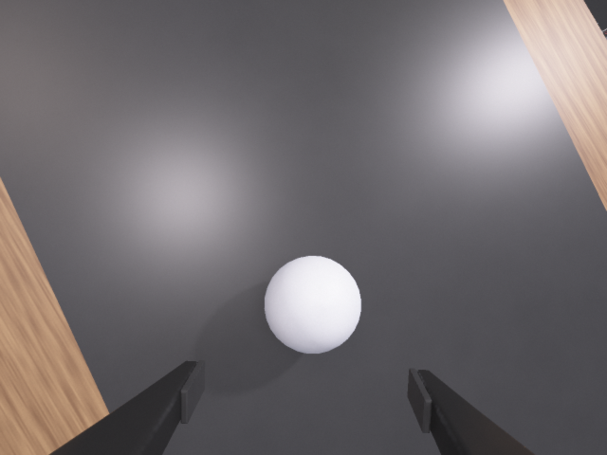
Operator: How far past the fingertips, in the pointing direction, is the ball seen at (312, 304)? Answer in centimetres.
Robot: 5.3 cm
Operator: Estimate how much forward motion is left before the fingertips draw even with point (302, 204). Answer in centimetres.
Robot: 11.0 cm
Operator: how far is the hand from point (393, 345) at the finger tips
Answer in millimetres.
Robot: 117 mm
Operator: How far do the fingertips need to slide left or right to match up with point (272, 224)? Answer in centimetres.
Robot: left 1.9 cm
